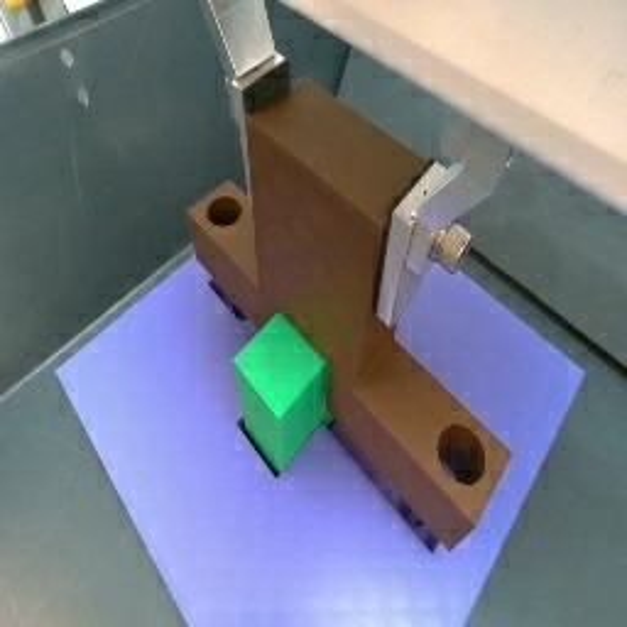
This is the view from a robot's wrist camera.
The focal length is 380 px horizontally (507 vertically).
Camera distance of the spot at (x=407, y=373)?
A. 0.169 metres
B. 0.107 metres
A

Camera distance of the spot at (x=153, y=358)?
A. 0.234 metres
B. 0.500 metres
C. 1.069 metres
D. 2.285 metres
A

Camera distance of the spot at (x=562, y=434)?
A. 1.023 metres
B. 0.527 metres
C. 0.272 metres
C

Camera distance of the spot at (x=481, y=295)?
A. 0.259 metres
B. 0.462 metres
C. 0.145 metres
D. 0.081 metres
A

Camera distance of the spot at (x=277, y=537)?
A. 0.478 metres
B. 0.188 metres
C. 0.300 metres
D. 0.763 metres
B

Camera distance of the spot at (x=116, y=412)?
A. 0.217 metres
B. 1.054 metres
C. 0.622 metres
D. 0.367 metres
A

